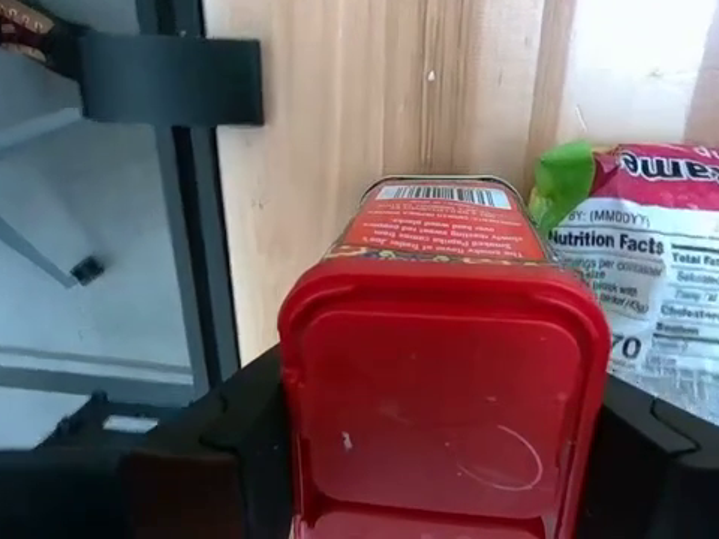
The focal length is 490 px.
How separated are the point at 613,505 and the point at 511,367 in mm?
25

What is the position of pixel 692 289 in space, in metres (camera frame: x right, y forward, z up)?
(0.077, 0.110, -0.005)

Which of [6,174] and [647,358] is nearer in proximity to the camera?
[647,358]

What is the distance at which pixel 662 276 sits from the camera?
0.111 meters

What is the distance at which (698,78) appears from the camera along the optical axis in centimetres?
12.7

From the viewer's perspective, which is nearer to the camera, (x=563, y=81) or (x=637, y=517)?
(x=637, y=517)

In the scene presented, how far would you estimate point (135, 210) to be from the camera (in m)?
1.083

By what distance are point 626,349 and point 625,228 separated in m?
0.030

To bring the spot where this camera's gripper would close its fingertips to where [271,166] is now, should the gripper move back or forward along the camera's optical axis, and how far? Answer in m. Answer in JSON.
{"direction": "forward", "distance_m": 0.046}

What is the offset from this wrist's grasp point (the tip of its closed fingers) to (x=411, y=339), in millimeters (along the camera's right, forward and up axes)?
(-7, -41, 9)

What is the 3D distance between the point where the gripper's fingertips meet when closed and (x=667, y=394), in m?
0.064

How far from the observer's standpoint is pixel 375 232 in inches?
3.37

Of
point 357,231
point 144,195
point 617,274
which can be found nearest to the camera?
point 357,231

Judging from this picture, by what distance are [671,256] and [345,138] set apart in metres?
0.093

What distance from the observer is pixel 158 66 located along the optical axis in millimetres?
140

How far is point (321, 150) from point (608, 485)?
11.7cm

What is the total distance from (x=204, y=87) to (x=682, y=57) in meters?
0.131

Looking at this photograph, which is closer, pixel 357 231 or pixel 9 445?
pixel 357 231

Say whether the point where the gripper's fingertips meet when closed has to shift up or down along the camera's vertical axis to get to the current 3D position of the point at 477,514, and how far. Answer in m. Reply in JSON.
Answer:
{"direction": "down", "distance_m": 0.020}

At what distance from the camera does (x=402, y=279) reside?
6.8 cm

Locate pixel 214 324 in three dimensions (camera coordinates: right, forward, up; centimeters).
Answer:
(-5.3, 18.0, -2.0)

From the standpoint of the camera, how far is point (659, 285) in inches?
4.38

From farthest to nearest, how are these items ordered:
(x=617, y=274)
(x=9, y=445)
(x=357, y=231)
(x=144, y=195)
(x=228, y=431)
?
(x=9, y=445) > (x=144, y=195) > (x=617, y=274) > (x=357, y=231) > (x=228, y=431)

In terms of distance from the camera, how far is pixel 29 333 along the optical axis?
50.09 inches

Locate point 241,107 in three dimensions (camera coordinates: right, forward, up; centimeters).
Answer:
(-3.4, 14.4, 4.8)

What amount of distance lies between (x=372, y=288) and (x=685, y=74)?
118 mm

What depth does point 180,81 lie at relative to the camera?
0.141 metres
